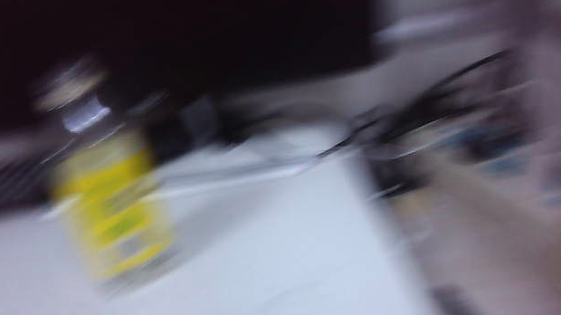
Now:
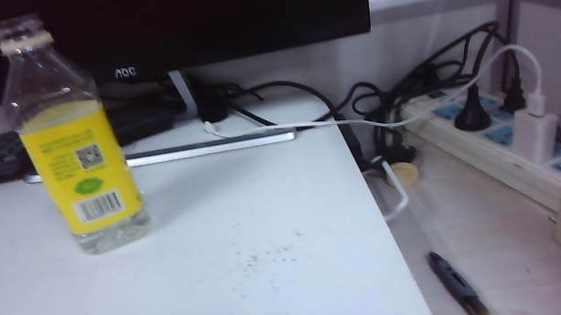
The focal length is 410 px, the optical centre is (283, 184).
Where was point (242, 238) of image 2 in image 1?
[261, 277]
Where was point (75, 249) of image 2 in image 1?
[98, 288]
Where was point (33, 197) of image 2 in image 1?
[49, 232]
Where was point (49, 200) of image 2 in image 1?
[65, 235]
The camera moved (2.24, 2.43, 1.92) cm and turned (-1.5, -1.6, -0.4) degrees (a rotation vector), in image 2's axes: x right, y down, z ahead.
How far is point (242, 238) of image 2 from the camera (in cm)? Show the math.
Same point in image 1: (261, 277)
Lens distortion: small
Corrected for the turn = (261, 277) rotated by (1.5, 1.6, 0.4) degrees = (272, 266)
Disparity in x = 272 − 242 = 30 px
Pixels from centre = 272 − 283 = -11 px
Depth = (focal length × move right − pixels from centre × move ahead) ÷ disparity = (410 × 2.24 − (-11) × 1.92) ÷ 30 = (918.4 − (-21.12)) ÷ 30 = 939.52 ÷ 30 = 31.3 cm
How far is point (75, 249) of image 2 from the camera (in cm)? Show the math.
Same point in image 1: (98, 288)
Lens distortion: small
Corrected for the turn = (98, 288) rotated by (1.5, 1.6, 0.4) degrees = (112, 274)
Disparity in x = 112 − 75 = 37 px
Pixels from centre = 112 − 283 = -171 px
Depth = (focal length × move right − pixels from centre × move ahead) ÷ disparity = (410 × 2.24 − (-171) × 1.92) ÷ 37 = (918.4 − (-328.32)) ÷ 37 = 1246.72 ÷ 37 = 33.7 cm
